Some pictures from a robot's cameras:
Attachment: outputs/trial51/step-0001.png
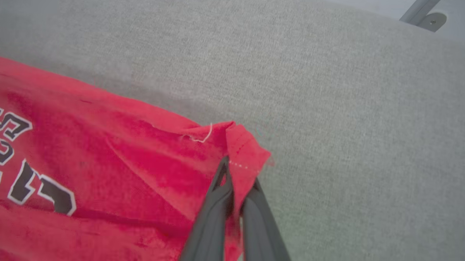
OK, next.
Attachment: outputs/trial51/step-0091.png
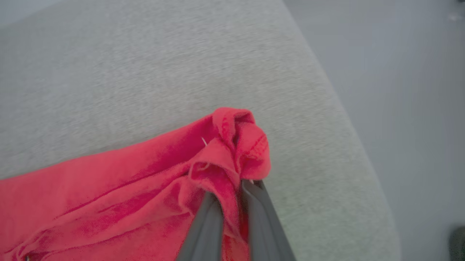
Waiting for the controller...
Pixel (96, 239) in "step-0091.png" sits 14 centimetres from the camera.
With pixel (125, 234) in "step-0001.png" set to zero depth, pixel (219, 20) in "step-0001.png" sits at 7 centimetres.
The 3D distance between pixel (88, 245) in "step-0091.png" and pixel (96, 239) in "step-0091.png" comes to 1 centimetre.
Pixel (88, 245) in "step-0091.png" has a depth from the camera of 14 centimetres.
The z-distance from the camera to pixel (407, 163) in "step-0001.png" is 18 centimetres.
